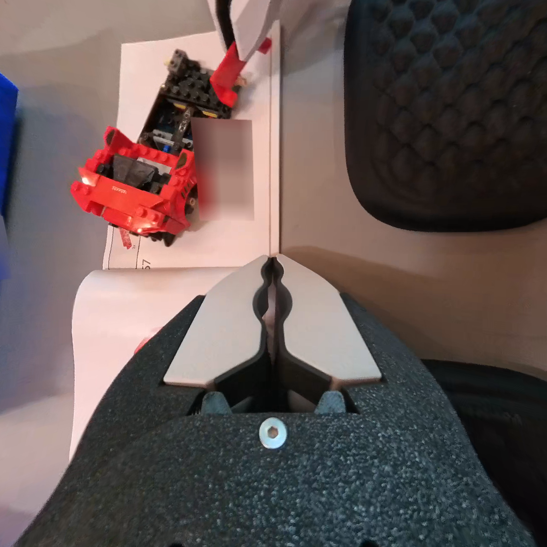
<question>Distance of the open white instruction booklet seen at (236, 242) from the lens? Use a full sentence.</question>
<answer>The camera depth at the open white instruction booklet seen at (236, 242) is 15.4 centimeters.</answer>
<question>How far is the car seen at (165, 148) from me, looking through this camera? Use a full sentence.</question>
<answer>Measured from the camera, the car seen at (165, 148) is 15.9 centimeters away.</answer>
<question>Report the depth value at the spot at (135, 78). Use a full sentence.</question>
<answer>The spot at (135, 78) is at a depth of 18.4 centimeters.</answer>
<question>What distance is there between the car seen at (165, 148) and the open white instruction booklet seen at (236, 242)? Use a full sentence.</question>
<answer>In the real scene, the car seen at (165, 148) and the open white instruction booklet seen at (236, 242) are separated by 8.3 centimeters, point to point.</answer>
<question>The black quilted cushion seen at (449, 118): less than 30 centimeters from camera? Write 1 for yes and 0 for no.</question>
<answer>1</answer>
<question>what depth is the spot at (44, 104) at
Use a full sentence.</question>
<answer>The spot at (44, 104) appears at a camera distance of 19.5 centimeters.</answer>
